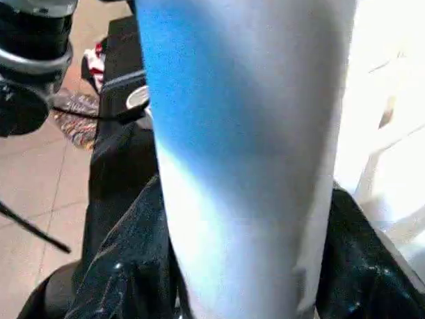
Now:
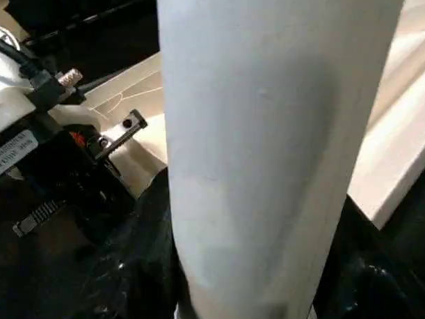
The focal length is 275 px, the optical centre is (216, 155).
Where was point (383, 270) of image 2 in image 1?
on the gripper
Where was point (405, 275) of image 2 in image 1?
on the gripper
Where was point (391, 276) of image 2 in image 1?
on the gripper
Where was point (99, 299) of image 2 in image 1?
on the gripper
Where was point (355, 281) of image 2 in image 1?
on the gripper
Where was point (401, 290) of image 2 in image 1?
on the gripper
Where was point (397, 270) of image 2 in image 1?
on the gripper
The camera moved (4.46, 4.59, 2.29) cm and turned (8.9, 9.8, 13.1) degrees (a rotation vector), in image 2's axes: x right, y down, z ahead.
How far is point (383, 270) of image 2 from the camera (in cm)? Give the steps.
Match in image 1: it moves with the camera, so can't triangulate
Depth ~ 5.8 cm
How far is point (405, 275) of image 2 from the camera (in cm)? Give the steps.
Match in image 1: it moves with the camera, so can't triangulate
Depth ~ 5.7 cm
